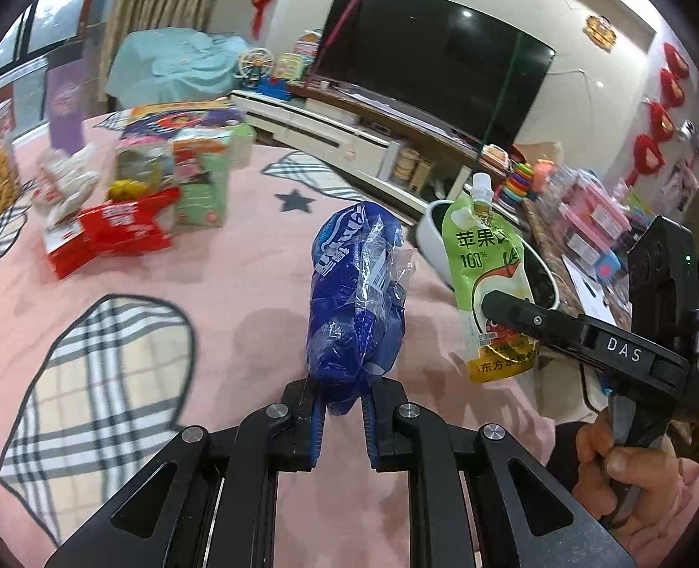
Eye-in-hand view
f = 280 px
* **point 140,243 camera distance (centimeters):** 15.9
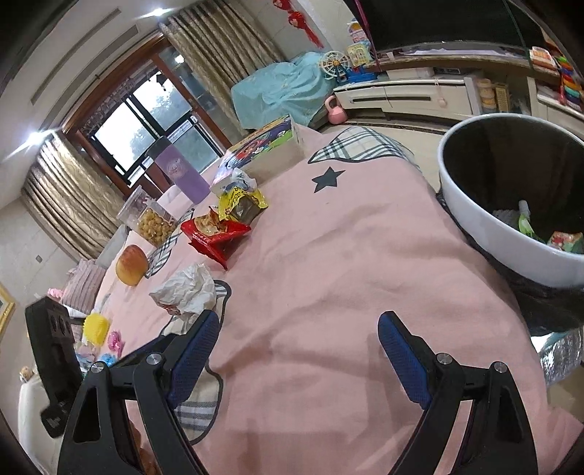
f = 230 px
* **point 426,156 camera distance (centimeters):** 94.9
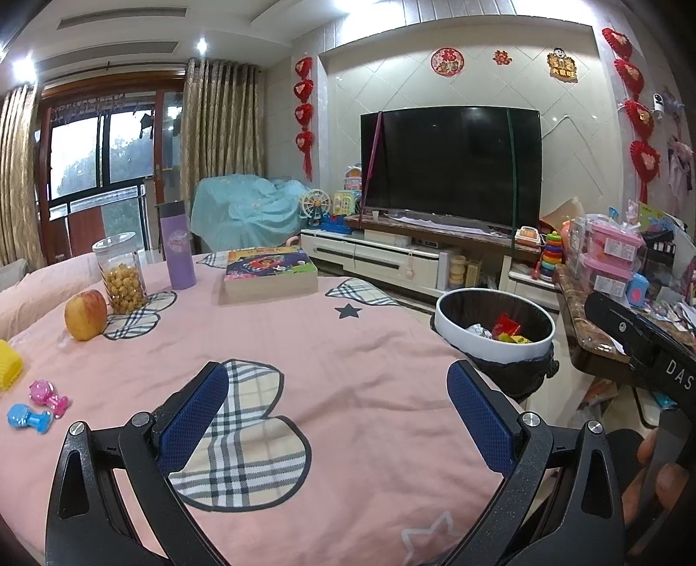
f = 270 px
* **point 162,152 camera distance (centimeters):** 208.3
